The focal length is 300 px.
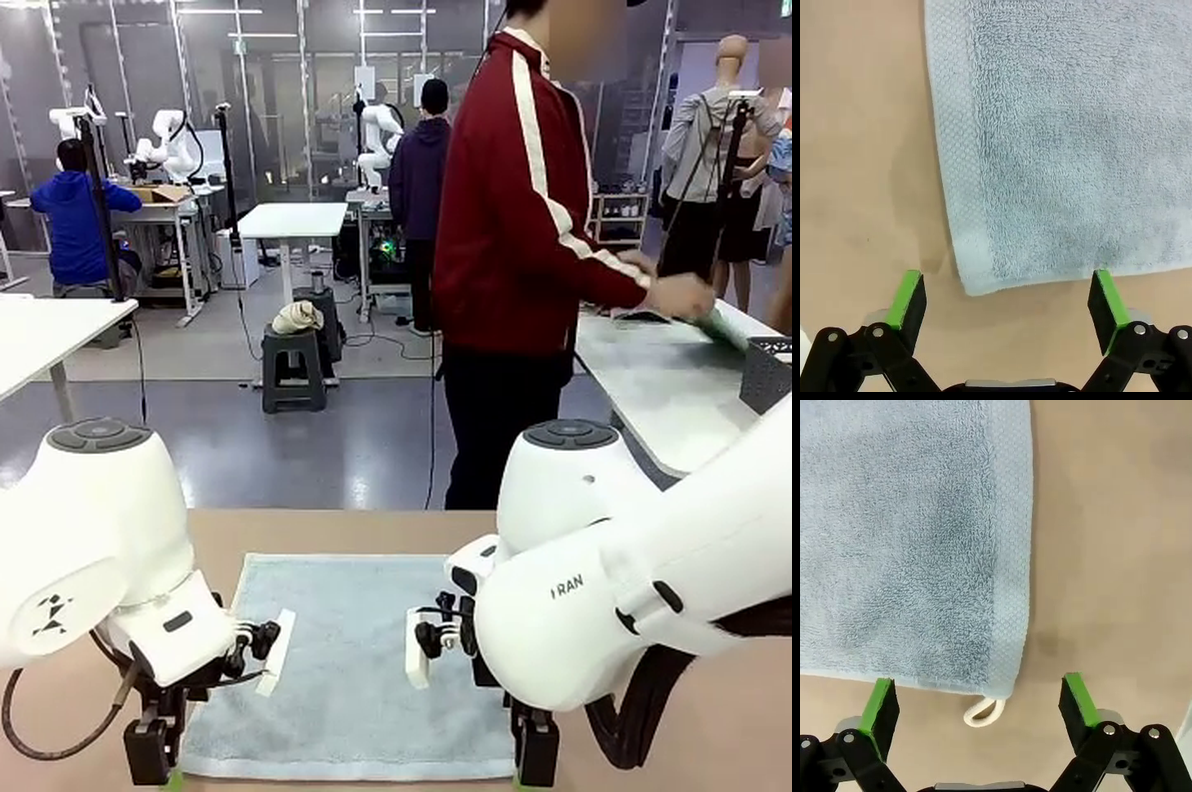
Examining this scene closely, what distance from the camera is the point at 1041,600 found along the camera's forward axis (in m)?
0.15

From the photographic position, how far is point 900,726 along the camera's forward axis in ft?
0.59

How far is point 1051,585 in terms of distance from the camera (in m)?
0.14

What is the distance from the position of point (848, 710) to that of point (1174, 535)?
0.747 ft

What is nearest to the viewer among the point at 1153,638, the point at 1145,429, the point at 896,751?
the point at 1145,429

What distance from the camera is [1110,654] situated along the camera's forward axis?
0.519 feet

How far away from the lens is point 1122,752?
0.297ft

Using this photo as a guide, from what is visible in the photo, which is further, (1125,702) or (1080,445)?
(1125,702)

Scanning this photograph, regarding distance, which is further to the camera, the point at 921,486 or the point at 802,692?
the point at 802,692

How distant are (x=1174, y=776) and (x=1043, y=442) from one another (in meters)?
0.14

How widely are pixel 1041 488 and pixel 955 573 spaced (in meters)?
0.06

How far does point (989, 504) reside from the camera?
132 millimetres

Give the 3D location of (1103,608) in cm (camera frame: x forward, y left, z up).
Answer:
(14.9, -5.7, -0.6)

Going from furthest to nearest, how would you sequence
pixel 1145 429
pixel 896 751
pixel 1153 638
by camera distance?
pixel 896 751 > pixel 1153 638 > pixel 1145 429

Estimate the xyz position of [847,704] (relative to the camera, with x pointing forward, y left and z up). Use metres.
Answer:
(0.174, 0.100, -0.073)

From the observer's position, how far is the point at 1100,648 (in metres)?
0.16

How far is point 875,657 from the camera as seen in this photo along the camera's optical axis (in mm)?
161

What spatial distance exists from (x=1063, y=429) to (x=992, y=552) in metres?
0.07

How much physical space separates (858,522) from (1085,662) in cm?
14.3

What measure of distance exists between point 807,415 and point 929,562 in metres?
0.11

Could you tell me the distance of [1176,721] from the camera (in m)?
0.18

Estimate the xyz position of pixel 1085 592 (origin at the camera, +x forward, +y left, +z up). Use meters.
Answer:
(0.147, -0.046, 0.002)

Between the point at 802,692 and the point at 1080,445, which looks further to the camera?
the point at 802,692
